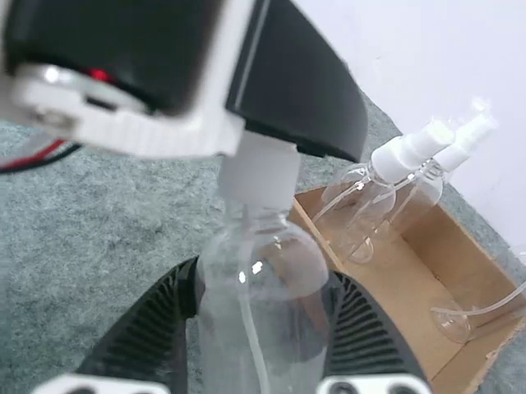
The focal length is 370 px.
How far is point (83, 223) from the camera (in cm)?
23.9
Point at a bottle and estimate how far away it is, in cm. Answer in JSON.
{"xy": [264, 295], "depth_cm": 10.3}
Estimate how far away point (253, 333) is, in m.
0.106
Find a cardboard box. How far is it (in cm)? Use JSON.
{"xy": [415, 270], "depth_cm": 34.4}
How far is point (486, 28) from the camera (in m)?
0.416
